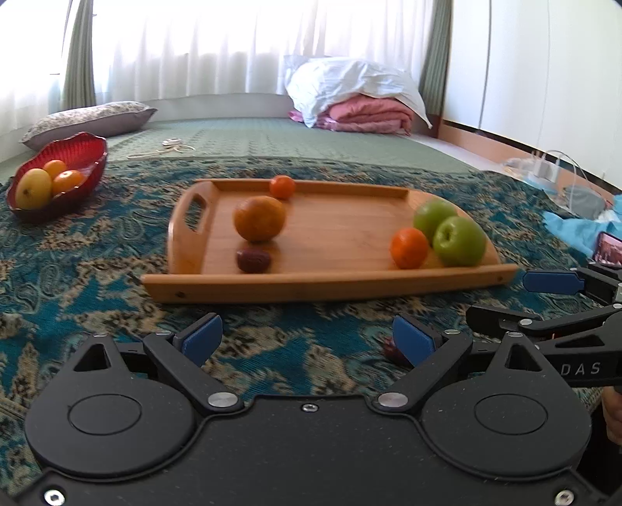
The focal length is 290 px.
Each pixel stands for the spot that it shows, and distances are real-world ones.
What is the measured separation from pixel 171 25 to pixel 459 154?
5.511 feet

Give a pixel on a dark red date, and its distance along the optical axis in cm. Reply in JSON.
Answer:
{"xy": [254, 260], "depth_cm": 24.2}

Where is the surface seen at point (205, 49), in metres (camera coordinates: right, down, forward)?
(-0.586, -1.102, 1.290)

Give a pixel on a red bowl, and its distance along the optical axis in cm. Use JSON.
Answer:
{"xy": [89, 148], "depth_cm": 41.4}

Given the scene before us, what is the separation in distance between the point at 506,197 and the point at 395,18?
5.050 feet

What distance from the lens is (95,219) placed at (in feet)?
1.046

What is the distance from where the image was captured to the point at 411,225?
0.380 m

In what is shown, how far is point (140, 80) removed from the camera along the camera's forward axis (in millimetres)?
1273

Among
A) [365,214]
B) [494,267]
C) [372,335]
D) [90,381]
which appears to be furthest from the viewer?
[365,214]

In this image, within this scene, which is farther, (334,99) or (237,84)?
(237,84)

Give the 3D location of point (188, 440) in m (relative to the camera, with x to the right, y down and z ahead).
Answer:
(-0.024, 0.039, 0.045)

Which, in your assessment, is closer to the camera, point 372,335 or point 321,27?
point 372,335

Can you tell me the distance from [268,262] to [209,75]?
1586 millimetres

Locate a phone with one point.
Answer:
(607, 251)

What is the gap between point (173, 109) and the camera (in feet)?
4.673

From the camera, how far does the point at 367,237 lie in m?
0.334

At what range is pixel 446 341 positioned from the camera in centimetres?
8.7

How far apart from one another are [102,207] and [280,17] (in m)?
1.560

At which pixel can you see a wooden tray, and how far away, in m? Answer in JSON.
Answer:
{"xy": [338, 234], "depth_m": 0.332}

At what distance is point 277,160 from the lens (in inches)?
25.40

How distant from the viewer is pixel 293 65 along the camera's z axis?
141.9 centimetres
